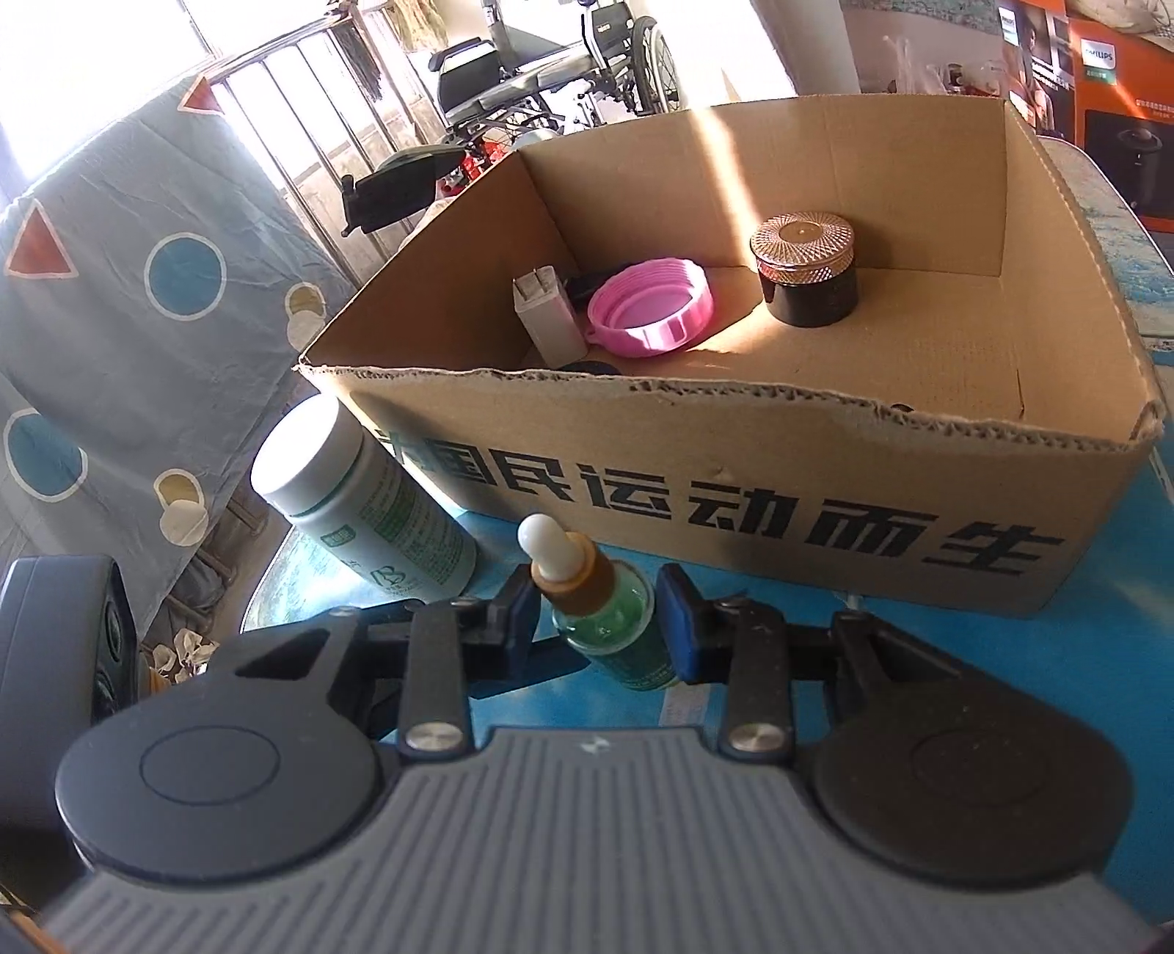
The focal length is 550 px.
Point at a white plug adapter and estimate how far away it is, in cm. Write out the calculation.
Location: (547, 316)
Opposite edges: (525, 328), (572, 309)
Size in pixels = sqrt((572 - 525)^2 + (328 - 309)^2) = 51 px
True size ≈ 3.0 cm
Distance from the camera = focal length * true size / size in pixels = 550 * 3.0 / 51 = 32.4 cm
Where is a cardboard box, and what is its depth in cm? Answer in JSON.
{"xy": [808, 514], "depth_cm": 15.5}
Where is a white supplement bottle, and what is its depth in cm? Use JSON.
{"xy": [367, 507], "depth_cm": 21.0}
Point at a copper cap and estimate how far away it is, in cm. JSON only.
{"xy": [804, 268], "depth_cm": 26.0}
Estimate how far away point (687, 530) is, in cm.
19.9
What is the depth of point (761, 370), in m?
0.283
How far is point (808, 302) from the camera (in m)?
0.277
